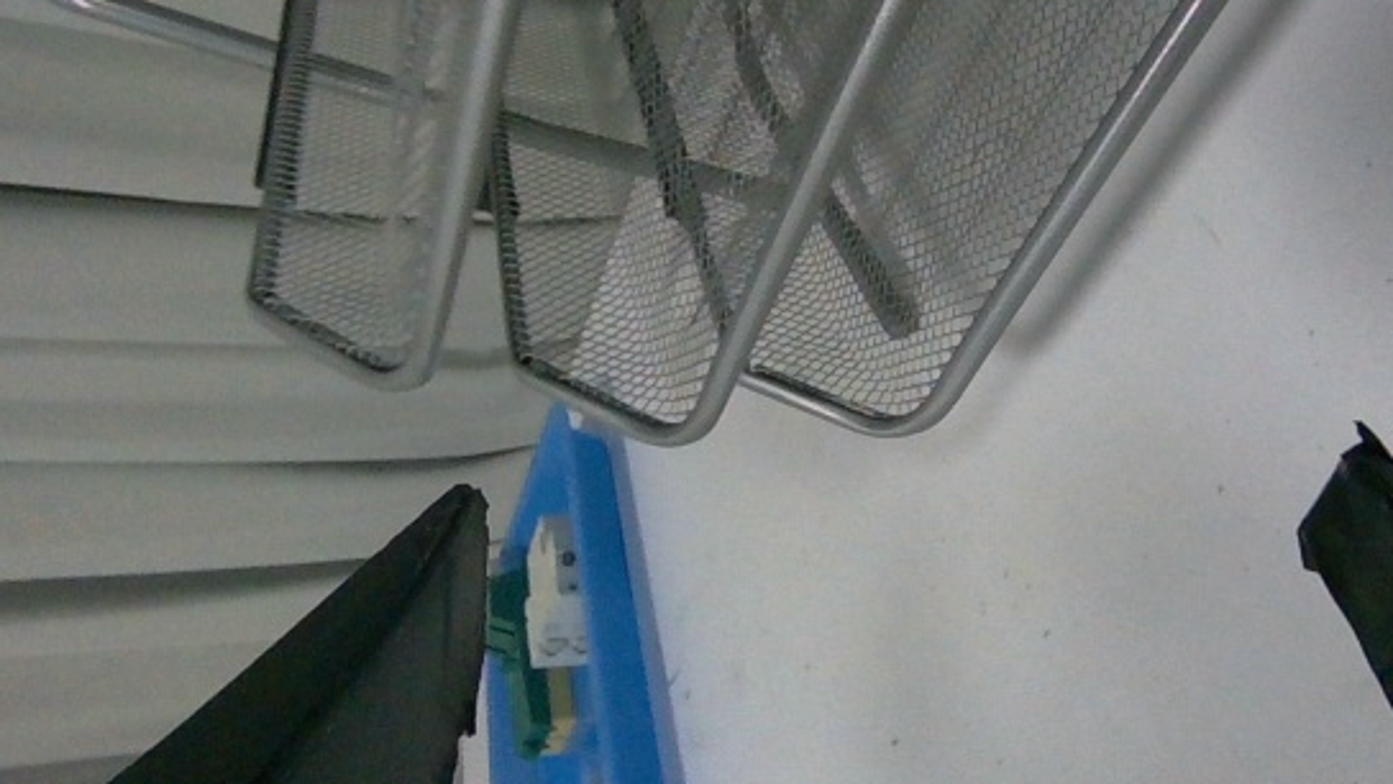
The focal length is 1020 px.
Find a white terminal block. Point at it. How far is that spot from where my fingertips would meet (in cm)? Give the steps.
Where the fingertips would meet: pixel (859, 490), depth ≈ 10.0 cm
White terminal block: pixel (559, 644), depth ≈ 57.0 cm
Ahead = object depth - fingertip depth = 57.0 - 10.0 = 47.0 cm
Right of the fingertips ≈ -13.1 cm
Down from the fingertips ≈ 19.3 cm
Total distance = sqrt(ahead^2 + right^2 + down^2) = sqrt(47.0^2 + (-13.1)^2 + 19.3^2) = 52.5 cm
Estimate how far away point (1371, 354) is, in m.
0.189
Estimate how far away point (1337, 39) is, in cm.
20.2
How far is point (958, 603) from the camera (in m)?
0.296
